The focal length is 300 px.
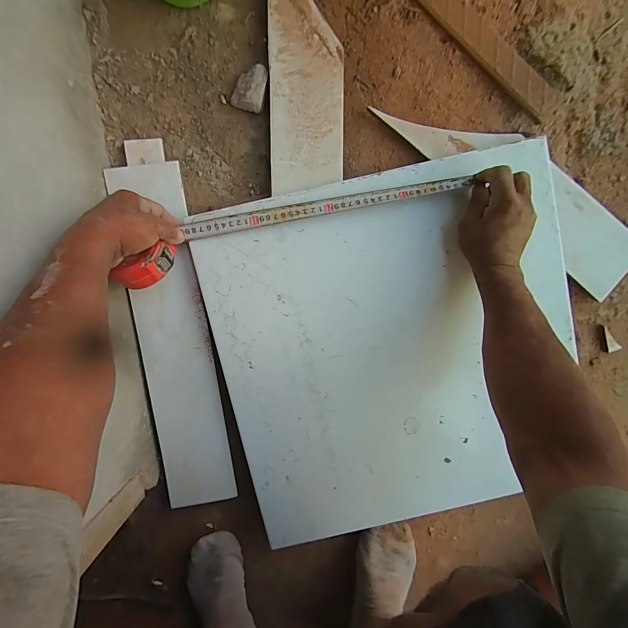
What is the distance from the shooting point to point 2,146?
0.275 metres

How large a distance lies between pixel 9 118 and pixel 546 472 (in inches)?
22.86

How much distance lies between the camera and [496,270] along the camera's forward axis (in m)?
0.348

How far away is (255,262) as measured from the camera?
403mm

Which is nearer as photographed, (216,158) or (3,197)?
(3,197)

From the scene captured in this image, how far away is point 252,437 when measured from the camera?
0.427 meters

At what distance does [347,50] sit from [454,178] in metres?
0.233

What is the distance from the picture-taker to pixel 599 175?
43.7 centimetres

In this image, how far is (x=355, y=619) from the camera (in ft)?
1.468

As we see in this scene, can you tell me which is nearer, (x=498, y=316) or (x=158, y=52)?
(x=498, y=316)

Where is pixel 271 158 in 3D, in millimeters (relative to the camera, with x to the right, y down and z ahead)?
(-57, -210, 404)

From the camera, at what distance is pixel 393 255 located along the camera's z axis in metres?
0.408

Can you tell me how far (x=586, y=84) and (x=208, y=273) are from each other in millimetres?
580

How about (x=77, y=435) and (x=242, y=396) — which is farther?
(x=242, y=396)

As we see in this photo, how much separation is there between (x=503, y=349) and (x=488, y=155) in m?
0.269

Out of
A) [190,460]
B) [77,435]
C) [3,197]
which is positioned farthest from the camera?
[190,460]

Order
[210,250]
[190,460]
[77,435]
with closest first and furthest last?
[77,435]
[210,250]
[190,460]

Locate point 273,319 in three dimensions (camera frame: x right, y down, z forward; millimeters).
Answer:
(-56, 7, 412)

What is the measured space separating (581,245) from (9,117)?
2.300ft

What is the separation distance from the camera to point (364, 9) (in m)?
0.406

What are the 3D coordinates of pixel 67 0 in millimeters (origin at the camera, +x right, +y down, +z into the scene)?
(-312, -396, 377)

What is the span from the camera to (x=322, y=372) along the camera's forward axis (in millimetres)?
420

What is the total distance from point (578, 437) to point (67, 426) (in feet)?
1.274
